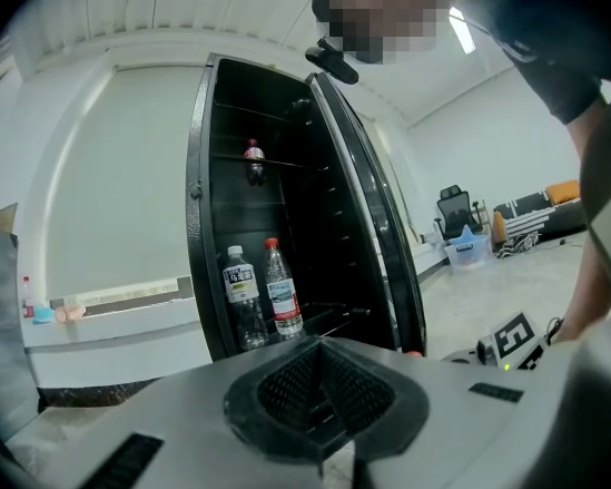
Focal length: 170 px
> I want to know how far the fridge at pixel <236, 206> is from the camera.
about 20.2 inches
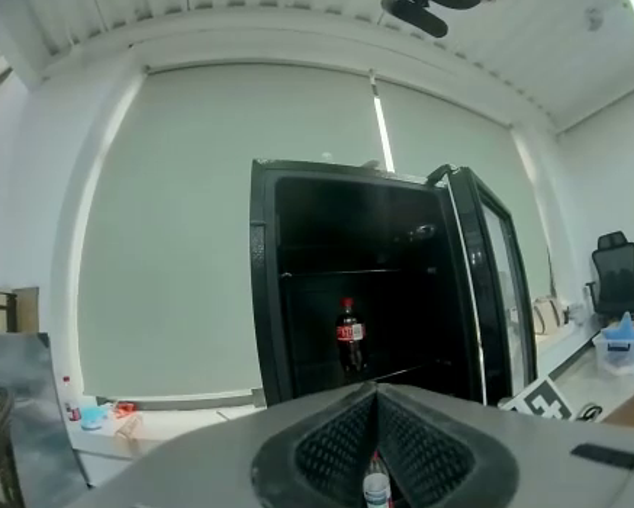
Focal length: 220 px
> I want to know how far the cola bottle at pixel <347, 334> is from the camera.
about 16.8 inches
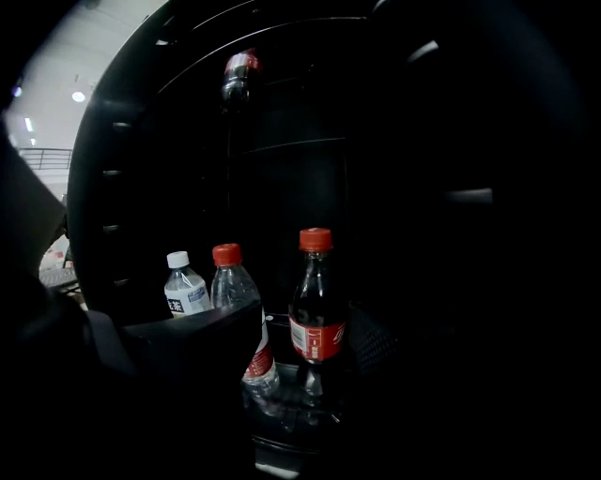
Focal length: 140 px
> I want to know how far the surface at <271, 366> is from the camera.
about 6.5 inches
